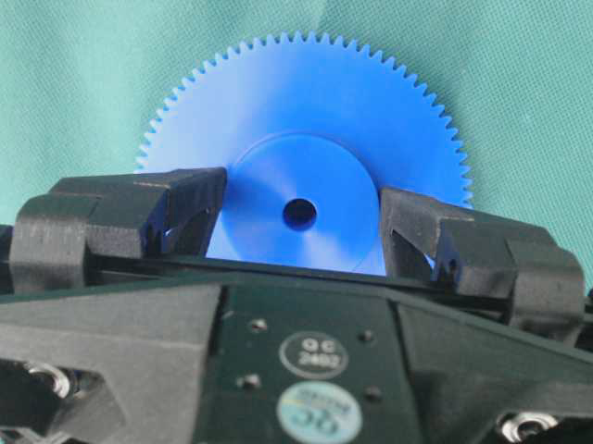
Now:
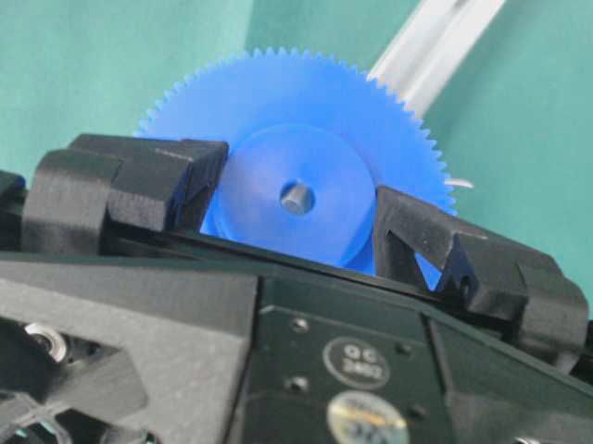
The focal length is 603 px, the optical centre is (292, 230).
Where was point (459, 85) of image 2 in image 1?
out of view
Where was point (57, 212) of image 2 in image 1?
moved
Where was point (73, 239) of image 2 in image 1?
moved
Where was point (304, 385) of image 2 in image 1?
moved
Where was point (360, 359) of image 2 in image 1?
moved
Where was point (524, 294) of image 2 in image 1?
moved
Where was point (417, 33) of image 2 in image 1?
out of view
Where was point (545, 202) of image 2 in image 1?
out of view
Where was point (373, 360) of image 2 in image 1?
moved
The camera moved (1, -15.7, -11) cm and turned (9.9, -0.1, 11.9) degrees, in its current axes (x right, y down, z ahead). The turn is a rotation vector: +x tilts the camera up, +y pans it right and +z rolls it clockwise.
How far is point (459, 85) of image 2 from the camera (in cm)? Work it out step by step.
Match in image 1: out of view, so can't triangulate
Depth ~ 25.9 cm
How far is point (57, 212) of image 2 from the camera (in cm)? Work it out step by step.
Match in image 1: it moved, so can't triangulate
Depth ~ 11.6 cm
